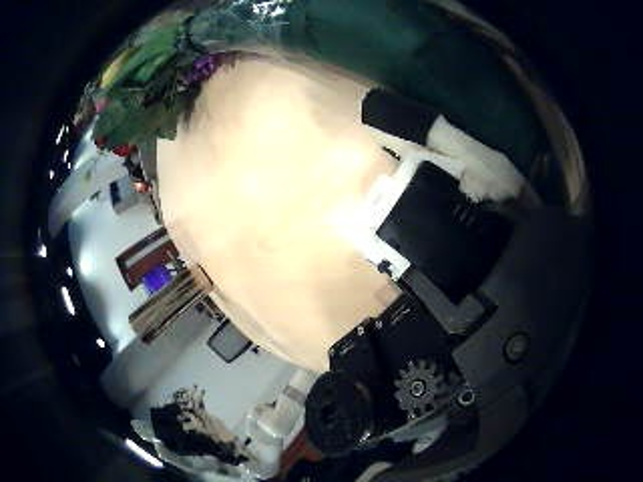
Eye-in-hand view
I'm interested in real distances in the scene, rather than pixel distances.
How much distance lies between point (x=270, y=229) and point (x=189, y=157), point to point? Answer: 16.1 centimeters
need distance point (x=230, y=187) to point (x=244, y=117) Answer: 6.7 centimeters
Tell me how far it is between point (x=185, y=161) and point (x=288, y=366). Answer: 243.4 centimeters
